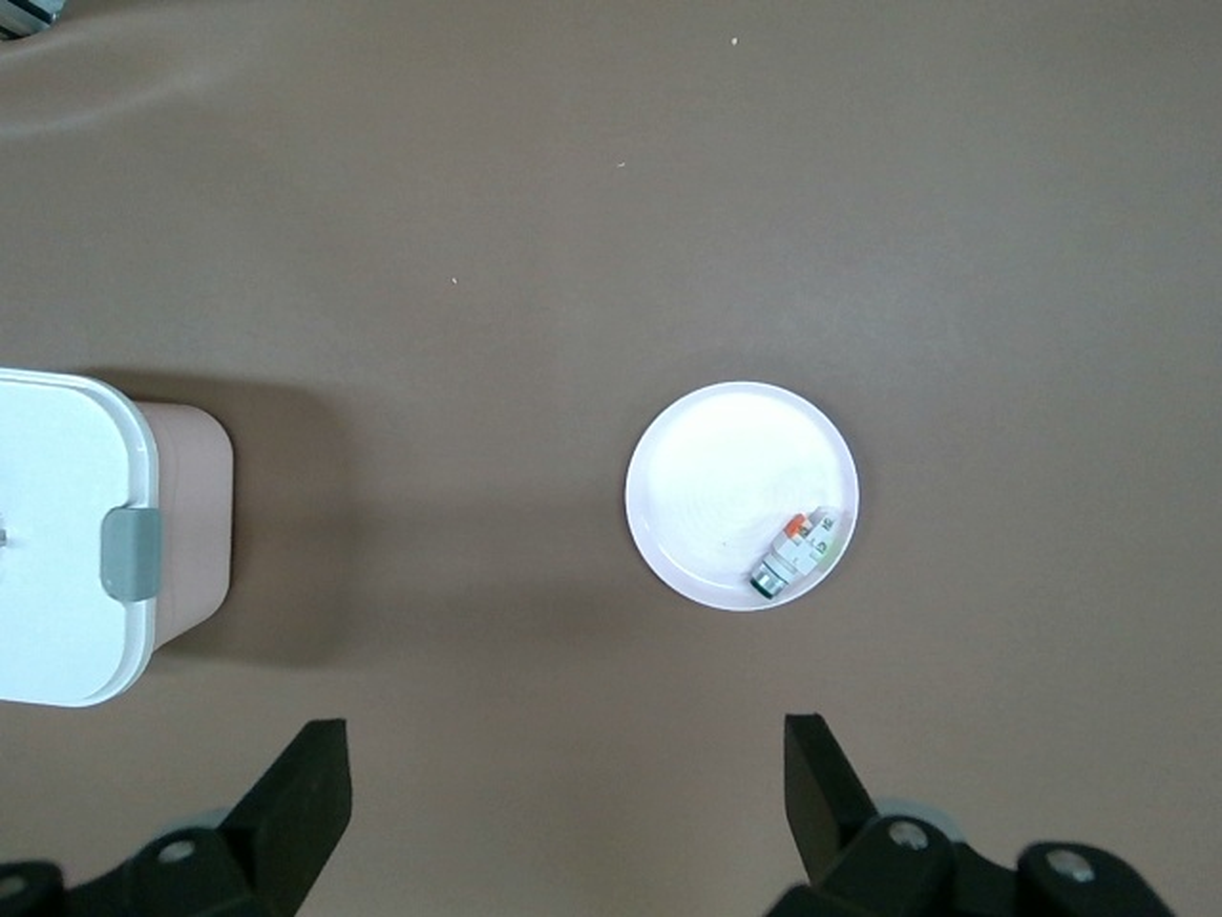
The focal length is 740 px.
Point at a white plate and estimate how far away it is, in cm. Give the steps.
Location: (739, 457)
Edges: (627, 496), (858, 496)
Span in the image = 858 - 627 = 231 px
True span ≈ 18.4 cm
Depth = focal length · true span / span in the image = 740 · 18.4 / 231 = 58.9 cm
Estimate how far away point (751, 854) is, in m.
0.632
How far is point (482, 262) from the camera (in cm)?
61.9
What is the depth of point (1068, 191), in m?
0.560
